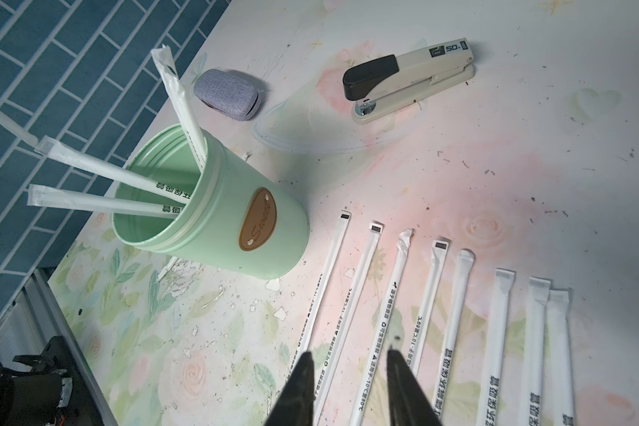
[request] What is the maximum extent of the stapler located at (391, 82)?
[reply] 146 millimeters.
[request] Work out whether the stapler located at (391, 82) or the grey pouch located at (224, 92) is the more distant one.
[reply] The grey pouch.
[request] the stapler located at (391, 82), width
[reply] 55 millimeters.
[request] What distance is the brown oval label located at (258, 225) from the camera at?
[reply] 250 millimeters.
